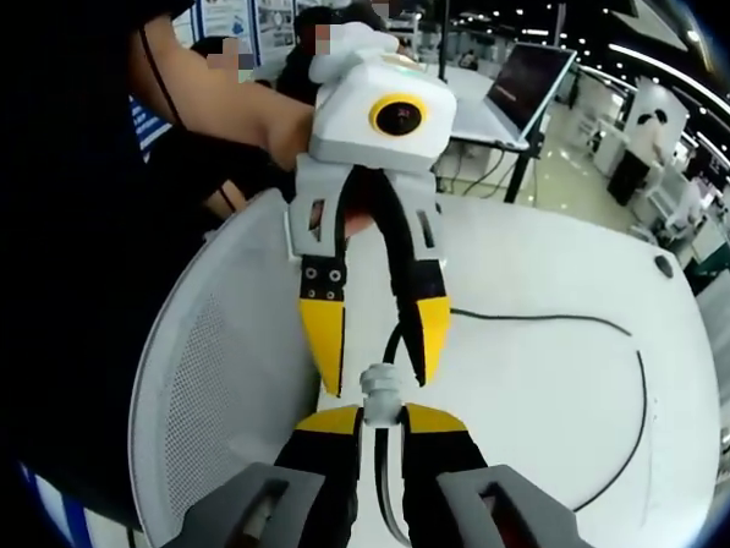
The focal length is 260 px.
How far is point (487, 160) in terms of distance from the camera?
5.818ft

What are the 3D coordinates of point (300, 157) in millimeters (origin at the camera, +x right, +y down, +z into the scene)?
(-38, -69, 138)

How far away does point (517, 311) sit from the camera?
34.3 cm

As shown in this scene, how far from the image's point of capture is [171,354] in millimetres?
176

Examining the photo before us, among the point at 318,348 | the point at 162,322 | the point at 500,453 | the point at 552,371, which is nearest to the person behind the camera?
the point at 318,348

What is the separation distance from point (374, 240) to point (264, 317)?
22.9cm

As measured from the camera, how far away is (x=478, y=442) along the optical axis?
236 mm

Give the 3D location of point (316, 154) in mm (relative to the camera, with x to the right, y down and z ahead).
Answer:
(-27, -66, 131)

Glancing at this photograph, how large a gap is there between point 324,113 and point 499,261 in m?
0.392

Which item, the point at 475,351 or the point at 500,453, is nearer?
the point at 500,453

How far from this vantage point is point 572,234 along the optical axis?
45.3 centimetres

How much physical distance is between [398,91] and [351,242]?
341mm

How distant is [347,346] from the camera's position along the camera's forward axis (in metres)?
0.320

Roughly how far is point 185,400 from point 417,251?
23.8 centimetres

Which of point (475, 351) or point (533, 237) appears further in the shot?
point (533, 237)

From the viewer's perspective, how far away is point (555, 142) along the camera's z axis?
2.813 m

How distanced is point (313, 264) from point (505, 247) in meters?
0.411

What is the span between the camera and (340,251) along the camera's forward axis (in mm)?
135

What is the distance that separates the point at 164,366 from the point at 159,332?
3.0 centimetres

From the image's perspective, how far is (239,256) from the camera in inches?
9.94

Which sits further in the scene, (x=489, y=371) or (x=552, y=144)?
(x=552, y=144)

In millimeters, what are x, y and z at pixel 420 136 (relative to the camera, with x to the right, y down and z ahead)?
(28, -71, 118)

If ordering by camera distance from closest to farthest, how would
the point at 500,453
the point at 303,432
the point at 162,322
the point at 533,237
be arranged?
the point at 303,432
the point at 162,322
the point at 500,453
the point at 533,237
